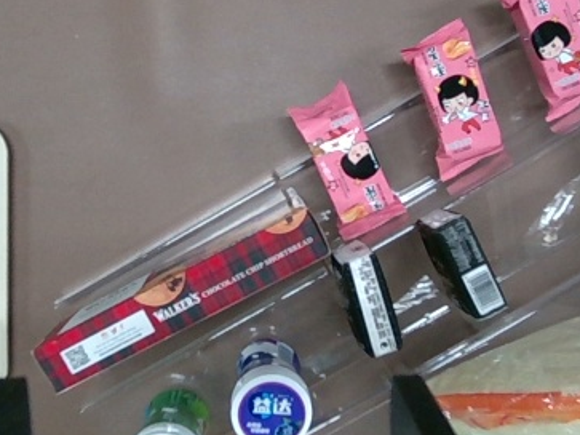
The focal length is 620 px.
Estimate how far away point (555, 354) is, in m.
0.39
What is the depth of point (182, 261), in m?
0.52
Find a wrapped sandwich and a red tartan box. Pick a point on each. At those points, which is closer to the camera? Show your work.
Wrapped sandwich: pixel (552, 400), depth ≈ 35.5 cm
Red tartan box: pixel (181, 304), depth ≈ 46.3 cm
Compare the depths: 35.5 < 46.3
Answer: wrapped sandwich
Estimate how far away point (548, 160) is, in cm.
57.1
